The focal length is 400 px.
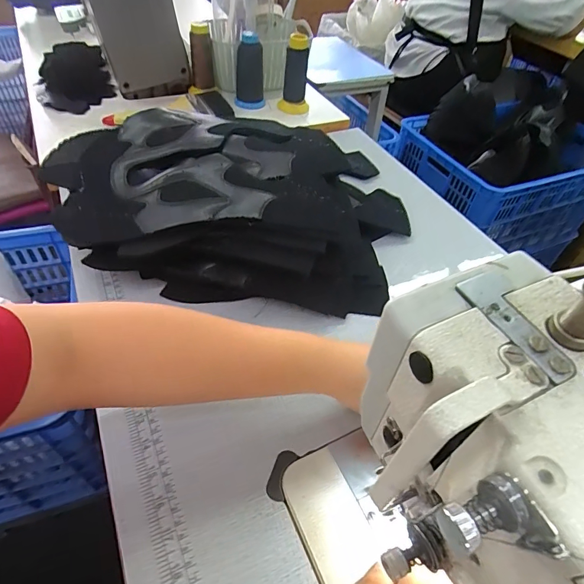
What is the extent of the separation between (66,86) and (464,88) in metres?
1.016

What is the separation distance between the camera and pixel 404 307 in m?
0.172

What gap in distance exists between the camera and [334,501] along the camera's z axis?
0.326m

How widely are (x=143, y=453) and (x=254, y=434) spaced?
97 millimetres

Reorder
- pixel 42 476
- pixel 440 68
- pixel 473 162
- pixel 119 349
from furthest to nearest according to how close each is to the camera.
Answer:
pixel 440 68 > pixel 473 162 > pixel 42 476 > pixel 119 349

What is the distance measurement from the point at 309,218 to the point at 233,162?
0.109m

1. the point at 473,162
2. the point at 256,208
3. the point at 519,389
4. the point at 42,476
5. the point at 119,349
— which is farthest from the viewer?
the point at 473,162

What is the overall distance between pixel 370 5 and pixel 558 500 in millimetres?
2914

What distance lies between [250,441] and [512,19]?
5.278ft

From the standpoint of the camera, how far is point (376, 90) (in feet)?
3.444

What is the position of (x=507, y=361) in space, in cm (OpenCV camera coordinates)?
(8.2, 2.7, 15.1)

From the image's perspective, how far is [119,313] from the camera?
29.1 centimetres

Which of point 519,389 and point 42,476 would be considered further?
point 42,476

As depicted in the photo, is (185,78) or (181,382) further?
(185,78)

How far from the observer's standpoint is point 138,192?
0.420 metres

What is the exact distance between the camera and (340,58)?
1.130 m

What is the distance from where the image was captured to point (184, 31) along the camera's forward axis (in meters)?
1.454

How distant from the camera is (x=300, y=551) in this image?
301mm

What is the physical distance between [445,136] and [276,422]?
1135 millimetres

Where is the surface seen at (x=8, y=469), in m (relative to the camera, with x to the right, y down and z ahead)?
(-0.408, 0.256, 0.568)

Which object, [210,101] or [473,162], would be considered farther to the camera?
[473,162]

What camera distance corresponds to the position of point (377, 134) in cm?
112.8

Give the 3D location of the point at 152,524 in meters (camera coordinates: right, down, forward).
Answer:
(-0.109, 0.181, 0.308)
